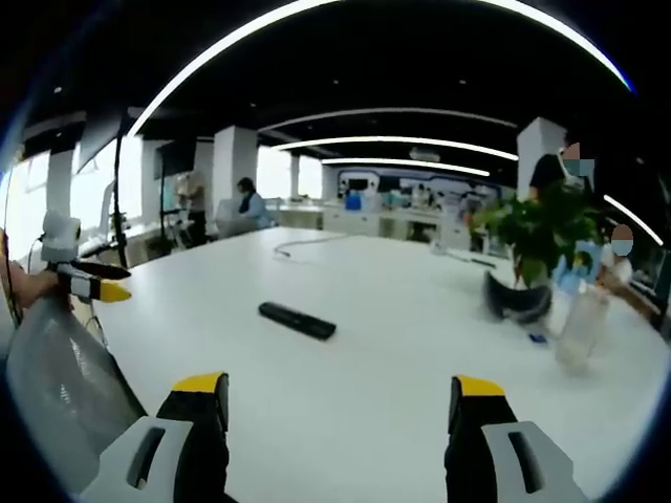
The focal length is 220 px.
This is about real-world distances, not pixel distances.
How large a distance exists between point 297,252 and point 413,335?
567 mm

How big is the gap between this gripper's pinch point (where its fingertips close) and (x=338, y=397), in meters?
0.130

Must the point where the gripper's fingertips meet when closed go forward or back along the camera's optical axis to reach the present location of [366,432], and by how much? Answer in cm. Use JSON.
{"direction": "forward", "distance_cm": 4.9}

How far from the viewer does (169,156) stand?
1284 millimetres

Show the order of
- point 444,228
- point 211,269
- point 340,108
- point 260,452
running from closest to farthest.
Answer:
point 260,452 < point 211,269 < point 444,228 < point 340,108

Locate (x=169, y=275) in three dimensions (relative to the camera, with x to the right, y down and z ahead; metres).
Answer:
(-0.504, 0.016, 0.531)

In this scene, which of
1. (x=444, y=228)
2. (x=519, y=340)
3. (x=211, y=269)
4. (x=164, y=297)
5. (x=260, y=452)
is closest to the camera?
(x=260, y=452)

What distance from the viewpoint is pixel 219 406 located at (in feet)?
0.243

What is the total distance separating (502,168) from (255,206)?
16.839 feet

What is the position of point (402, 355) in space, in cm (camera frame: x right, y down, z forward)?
(9.4, 12.3, 29.2)

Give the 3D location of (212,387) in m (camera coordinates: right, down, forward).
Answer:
(-0.057, 0.054, 0.080)

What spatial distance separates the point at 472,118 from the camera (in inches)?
94.36

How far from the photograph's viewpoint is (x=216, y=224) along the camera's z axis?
2.518 m

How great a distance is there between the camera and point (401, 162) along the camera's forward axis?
464.6 centimetres

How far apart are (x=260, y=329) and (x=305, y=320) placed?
0.077m

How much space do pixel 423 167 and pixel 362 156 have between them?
4.837 feet

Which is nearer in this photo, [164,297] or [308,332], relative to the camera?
[308,332]

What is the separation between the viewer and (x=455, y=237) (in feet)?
7.623

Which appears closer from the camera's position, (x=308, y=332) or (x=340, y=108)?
(x=308, y=332)

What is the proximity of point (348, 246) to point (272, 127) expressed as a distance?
369.9 centimetres

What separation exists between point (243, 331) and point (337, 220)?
261.6cm

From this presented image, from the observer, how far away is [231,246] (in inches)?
33.64

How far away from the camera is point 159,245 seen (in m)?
1.730

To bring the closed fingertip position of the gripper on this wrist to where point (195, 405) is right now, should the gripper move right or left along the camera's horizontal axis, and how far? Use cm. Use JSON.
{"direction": "left", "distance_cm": 7.0}

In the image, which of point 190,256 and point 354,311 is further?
point 190,256

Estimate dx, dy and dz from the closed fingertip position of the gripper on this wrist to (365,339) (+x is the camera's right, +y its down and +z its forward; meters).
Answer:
(0.033, 0.052, 0.204)

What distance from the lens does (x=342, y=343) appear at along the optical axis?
0.321 m
